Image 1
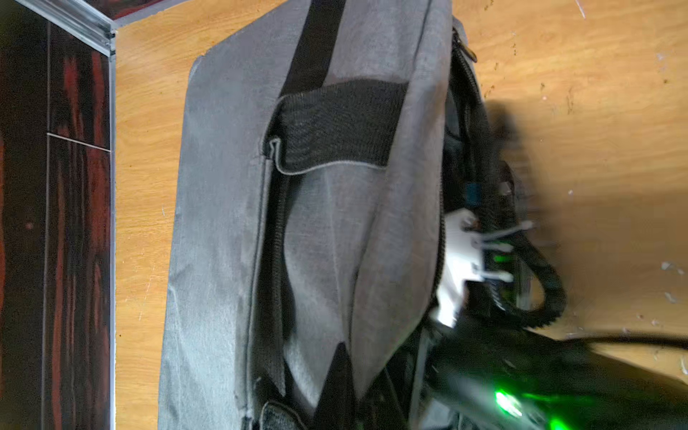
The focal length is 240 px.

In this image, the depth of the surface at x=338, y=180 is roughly 10.0 cm.
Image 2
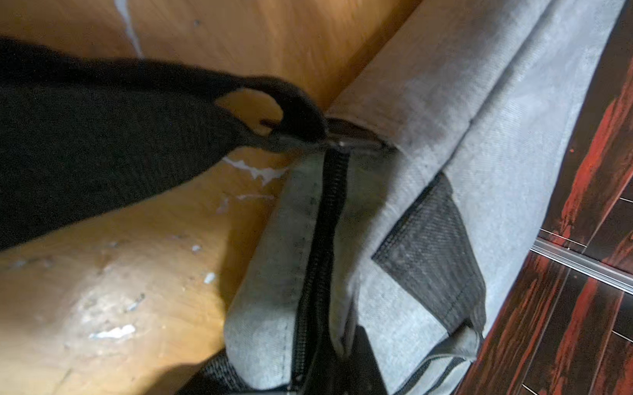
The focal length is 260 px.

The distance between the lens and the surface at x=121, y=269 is 8.6 cm.
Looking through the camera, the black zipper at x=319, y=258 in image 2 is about 9.1 cm away.
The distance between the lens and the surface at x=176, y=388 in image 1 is 19.1 cm.
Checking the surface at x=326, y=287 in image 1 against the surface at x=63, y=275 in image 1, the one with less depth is the surface at x=326, y=287 in image 1.
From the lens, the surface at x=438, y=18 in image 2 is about 10.3 cm away.
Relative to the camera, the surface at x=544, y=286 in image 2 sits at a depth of 69.4 cm.
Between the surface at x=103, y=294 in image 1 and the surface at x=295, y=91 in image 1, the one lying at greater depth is the surface at x=103, y=294 in image 1.
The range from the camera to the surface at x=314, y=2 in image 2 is 9.6 cm.
